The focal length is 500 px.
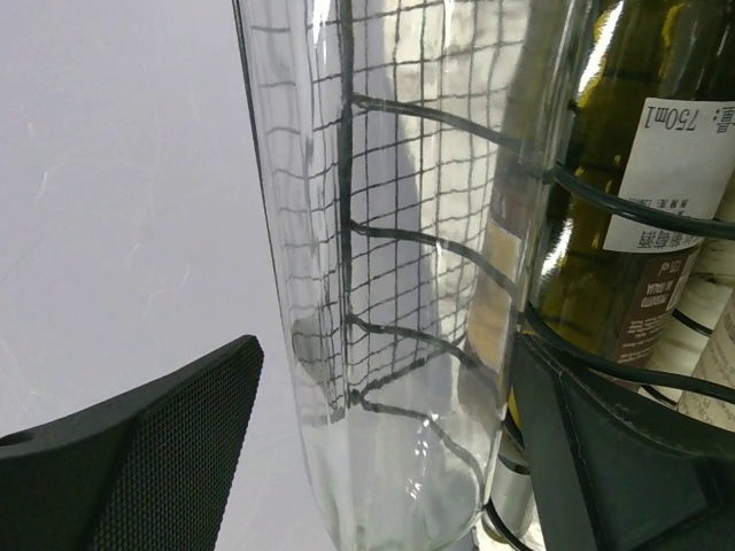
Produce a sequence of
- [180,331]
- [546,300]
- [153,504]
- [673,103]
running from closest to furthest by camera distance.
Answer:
[153,504] → [673,103] → [546,300] → [180,331]

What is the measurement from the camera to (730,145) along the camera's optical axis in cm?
13.0

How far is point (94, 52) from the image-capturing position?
261 millimetres

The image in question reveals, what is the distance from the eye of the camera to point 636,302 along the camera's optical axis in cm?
15.6

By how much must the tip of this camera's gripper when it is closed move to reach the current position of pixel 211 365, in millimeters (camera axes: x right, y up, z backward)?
(-41, 0, 33)

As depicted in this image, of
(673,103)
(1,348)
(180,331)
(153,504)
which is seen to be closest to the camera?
(153,504)

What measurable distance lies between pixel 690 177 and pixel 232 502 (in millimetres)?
332

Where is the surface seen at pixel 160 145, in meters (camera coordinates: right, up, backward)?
(-0.113, 0.072, -0.283)

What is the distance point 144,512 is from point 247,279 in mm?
244

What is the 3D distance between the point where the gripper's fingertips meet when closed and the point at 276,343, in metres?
0.21

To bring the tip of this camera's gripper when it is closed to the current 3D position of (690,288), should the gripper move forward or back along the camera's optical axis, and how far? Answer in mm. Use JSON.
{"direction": "forward", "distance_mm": 51}

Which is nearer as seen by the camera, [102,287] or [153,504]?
[153,504]

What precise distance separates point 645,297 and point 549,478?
78 millimetres

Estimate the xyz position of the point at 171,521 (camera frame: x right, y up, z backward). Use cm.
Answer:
(-3.6, -4.6, -9.4)

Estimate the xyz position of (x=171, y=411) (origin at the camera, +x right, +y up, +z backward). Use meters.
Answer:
(-0.036, -0.025, -0.095)

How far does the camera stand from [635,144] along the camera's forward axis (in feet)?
0.42

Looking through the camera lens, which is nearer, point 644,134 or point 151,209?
point 644,134

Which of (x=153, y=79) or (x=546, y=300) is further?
(x=153, y=79)

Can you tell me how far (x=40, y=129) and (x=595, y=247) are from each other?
0.851 ft

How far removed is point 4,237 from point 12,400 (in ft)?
0.27

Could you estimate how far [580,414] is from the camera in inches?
3.54

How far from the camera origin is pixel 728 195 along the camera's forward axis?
17.6cm

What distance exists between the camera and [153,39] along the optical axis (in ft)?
0.90

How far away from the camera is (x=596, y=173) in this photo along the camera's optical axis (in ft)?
0.46

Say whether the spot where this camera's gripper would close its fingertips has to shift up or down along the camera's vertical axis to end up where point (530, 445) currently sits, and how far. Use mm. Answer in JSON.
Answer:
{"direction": "down", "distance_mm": 24}

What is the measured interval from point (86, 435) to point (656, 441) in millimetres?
84

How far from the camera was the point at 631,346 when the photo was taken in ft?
0.54
